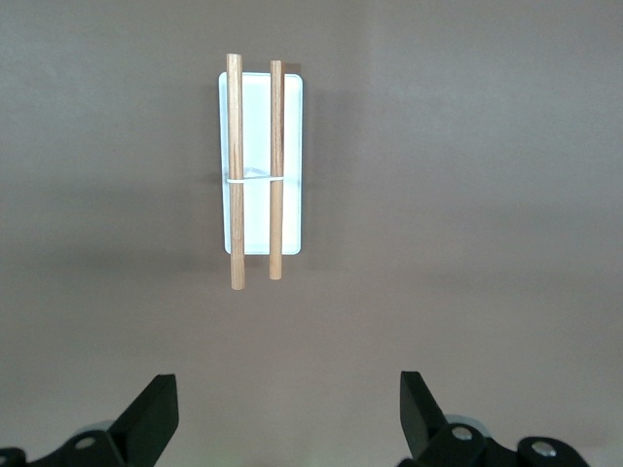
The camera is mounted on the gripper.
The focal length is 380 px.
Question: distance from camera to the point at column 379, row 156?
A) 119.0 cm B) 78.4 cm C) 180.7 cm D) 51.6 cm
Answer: D

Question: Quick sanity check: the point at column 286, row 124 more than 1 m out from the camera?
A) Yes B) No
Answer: B

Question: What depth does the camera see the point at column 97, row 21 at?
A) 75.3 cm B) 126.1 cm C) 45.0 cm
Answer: C

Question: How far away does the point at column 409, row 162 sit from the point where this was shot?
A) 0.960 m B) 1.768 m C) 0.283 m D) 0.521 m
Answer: D

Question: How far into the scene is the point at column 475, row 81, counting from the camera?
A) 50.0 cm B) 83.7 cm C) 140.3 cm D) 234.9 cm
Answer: A

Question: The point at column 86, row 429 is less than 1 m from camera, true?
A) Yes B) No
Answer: A

